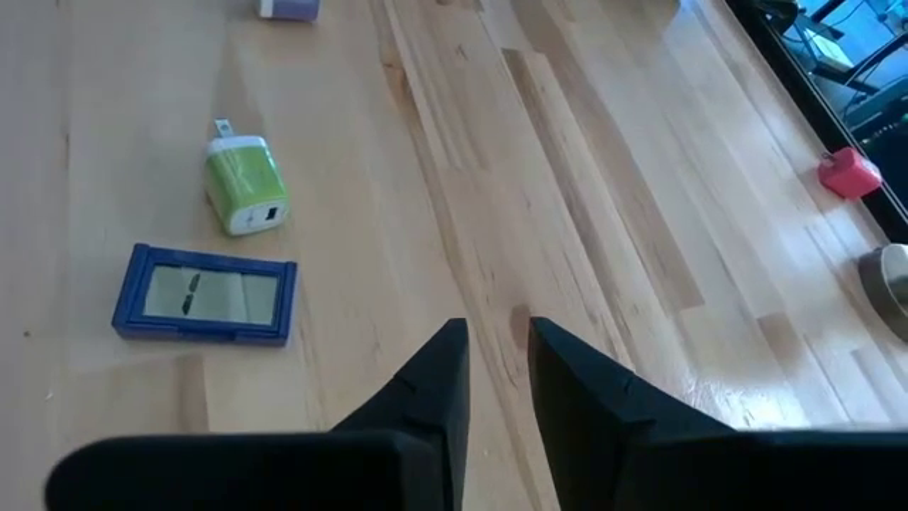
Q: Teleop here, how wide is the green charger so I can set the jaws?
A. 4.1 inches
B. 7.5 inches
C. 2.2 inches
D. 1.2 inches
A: D. 1.2 inches
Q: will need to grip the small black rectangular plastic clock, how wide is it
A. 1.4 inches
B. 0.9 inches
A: A. 1.4 inches
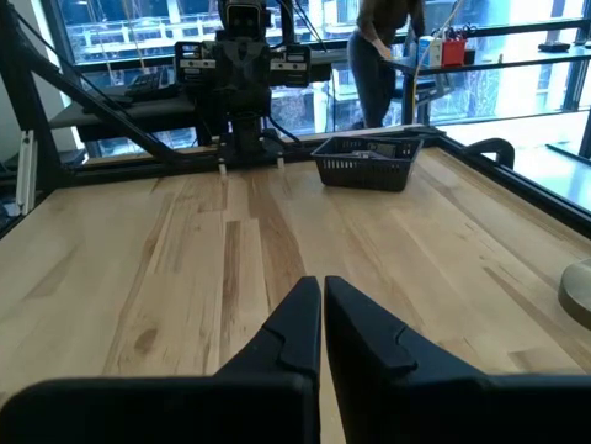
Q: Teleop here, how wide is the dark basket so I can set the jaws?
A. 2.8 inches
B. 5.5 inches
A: B. 5.5 inches
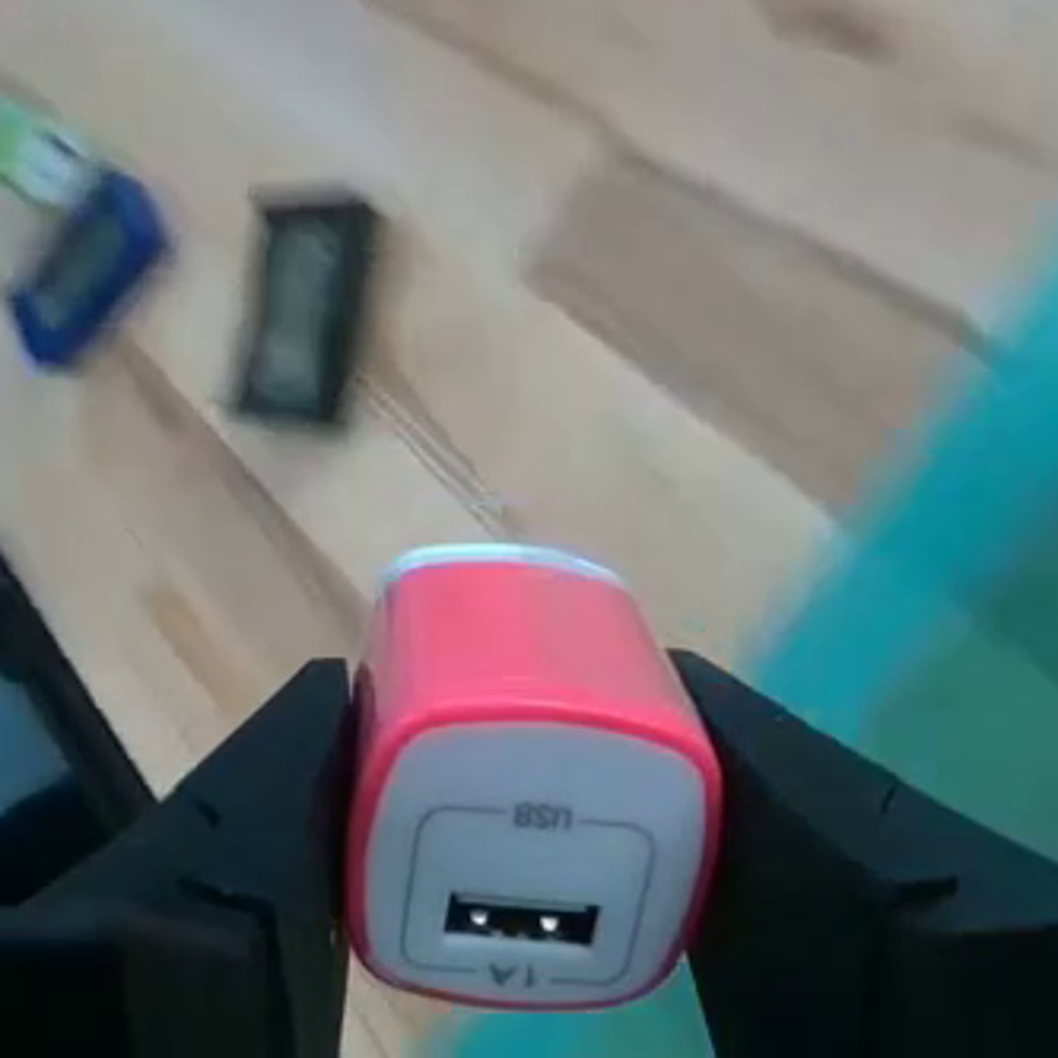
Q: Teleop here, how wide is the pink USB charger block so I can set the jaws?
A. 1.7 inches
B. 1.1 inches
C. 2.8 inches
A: B. 1.1 inches
